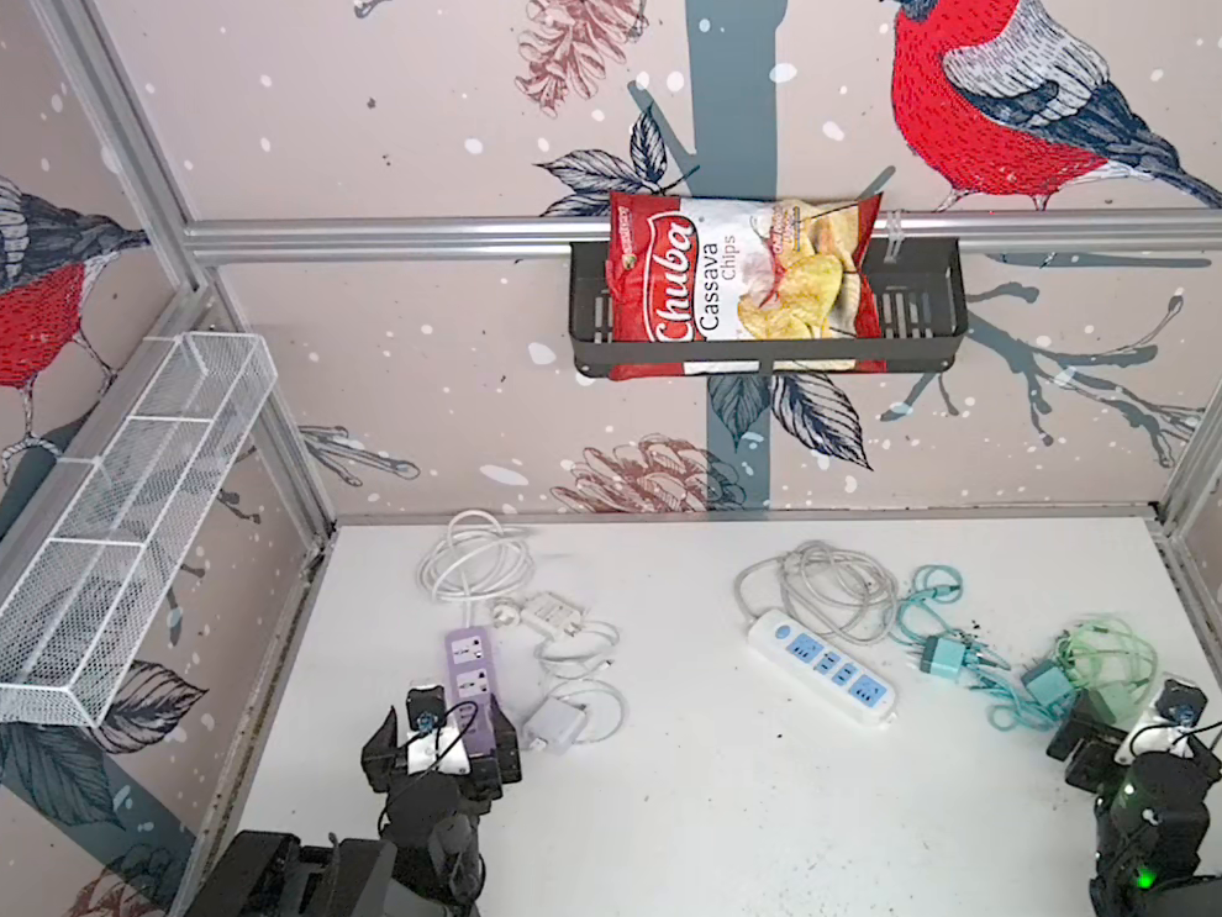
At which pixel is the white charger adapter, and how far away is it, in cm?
(553, 609), 111.1 cm
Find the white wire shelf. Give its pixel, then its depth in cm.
(64, 634), 72.1 cm
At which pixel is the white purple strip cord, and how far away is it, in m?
(486, 562), 1.191 m
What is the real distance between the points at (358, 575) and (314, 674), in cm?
15.7
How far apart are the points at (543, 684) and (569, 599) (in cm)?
12.6
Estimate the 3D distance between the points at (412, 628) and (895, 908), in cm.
66.5
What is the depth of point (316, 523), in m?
1.261
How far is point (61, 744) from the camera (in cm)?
79.3
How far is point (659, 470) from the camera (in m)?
1.247
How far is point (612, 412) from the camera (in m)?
1.181
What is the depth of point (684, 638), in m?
1.091
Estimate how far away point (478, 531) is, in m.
1.225
